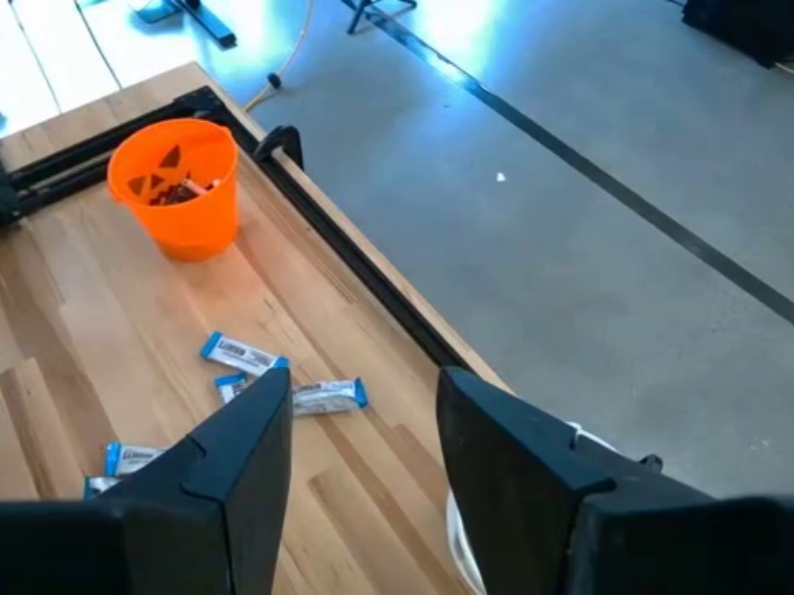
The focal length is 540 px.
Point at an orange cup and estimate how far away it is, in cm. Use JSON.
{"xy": [184, 147], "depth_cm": 67.2}
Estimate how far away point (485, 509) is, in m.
0.08
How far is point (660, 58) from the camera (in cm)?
229.3
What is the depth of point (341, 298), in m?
0.63
